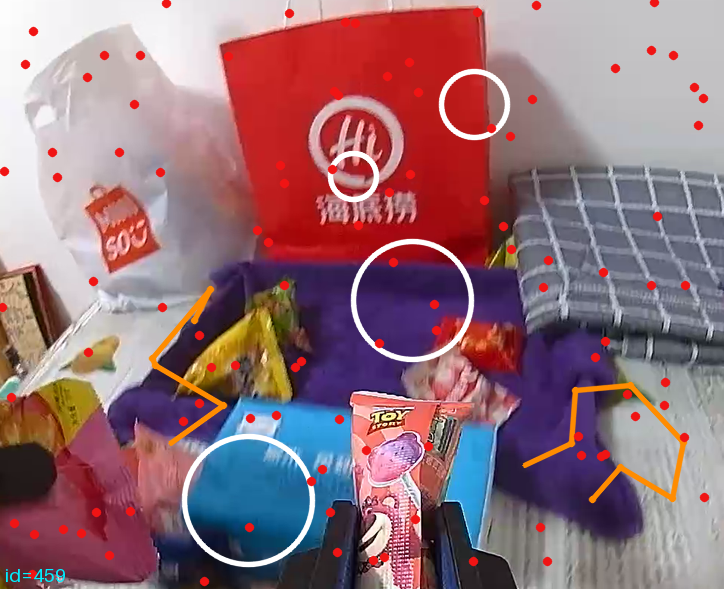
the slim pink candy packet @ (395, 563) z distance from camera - 3.4 inches.
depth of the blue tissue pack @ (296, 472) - 8.6 inches.
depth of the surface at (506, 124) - 19.0 inches.
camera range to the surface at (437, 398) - 11.8 inches.
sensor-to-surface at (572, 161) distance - 18.9 inches.
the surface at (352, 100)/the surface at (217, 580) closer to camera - The surface at (217, 580).
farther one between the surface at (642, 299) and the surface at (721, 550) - The surface at (642, 299).
